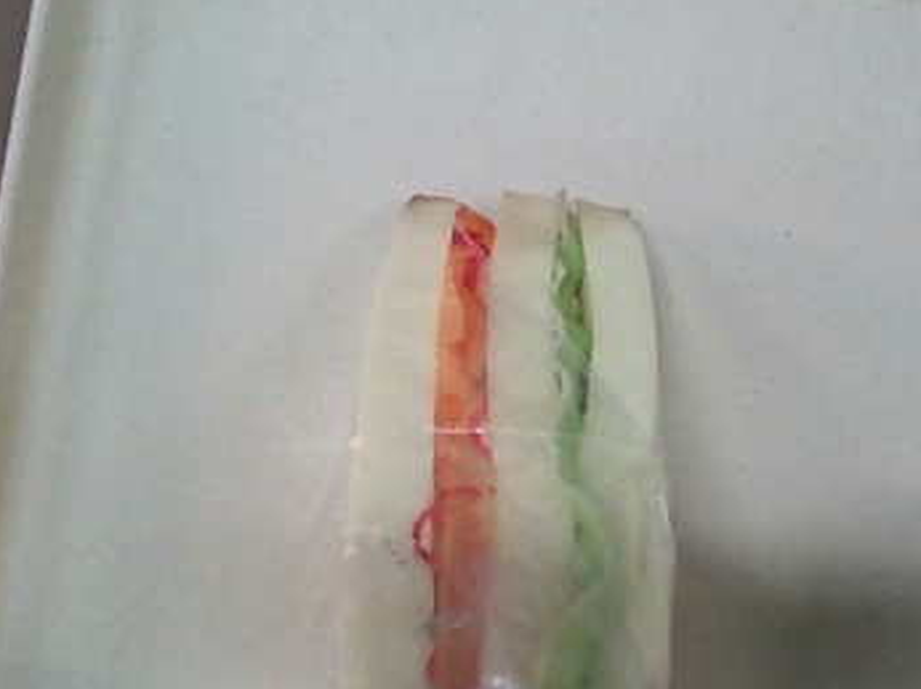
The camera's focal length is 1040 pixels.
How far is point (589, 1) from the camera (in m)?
0.210
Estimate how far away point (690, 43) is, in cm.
20.9
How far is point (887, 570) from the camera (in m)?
0.209
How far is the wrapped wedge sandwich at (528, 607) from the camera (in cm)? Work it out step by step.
Real size ≈ 4.6 cm
Opposite edges: (339, 595), (668, 616)
Size in pixels = √((668 - 339)² + (616 - 595)²) = 330 px
Depth = focal length × real size / size in pixels = 1040 × 4.6 / 330 = 14.5 cm
